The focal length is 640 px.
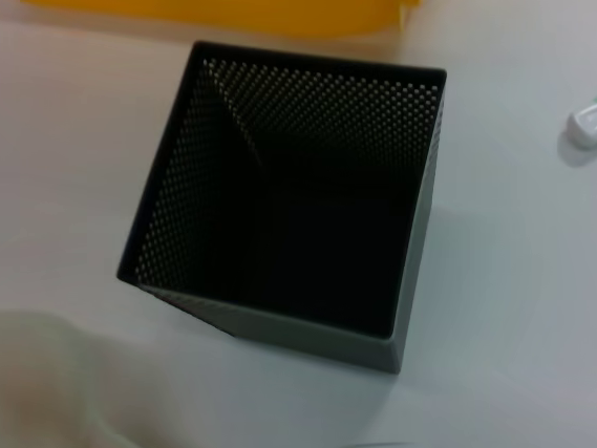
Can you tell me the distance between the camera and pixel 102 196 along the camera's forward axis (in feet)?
1.003

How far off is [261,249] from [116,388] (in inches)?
3.38

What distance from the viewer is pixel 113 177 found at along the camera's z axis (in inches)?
12.14

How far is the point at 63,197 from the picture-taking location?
30.9 centimetres

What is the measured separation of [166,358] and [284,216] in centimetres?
8.0

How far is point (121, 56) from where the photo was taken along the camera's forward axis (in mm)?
331

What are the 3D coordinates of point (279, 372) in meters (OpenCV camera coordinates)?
(-0.008, 0.061, 0.264)

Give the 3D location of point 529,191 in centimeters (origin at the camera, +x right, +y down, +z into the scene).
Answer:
(9.6, -1.4, 27.0)

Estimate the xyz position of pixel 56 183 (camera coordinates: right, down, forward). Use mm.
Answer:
(-119, -20, 313)

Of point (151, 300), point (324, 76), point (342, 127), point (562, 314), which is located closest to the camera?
point (324, 76)

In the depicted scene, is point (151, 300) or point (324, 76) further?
point (151, 300)

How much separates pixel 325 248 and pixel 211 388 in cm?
7.6

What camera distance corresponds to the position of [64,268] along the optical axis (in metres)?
0.296

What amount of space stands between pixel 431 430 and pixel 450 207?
91 mm

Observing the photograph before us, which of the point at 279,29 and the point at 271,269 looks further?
the point at 279,29

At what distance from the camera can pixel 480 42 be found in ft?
0.976

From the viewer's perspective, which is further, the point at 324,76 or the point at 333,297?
the point at 333,297

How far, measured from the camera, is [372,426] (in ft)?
0.823

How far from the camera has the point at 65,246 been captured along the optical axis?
30.0 cm

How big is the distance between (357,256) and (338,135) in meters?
0.063

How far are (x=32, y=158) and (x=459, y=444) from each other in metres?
0.238

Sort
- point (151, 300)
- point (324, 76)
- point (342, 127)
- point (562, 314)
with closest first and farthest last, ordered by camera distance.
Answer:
point (324, 76) → point (342, 127) → point (562, 314) → point (151, 300)

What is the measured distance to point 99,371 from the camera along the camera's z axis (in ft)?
0.911
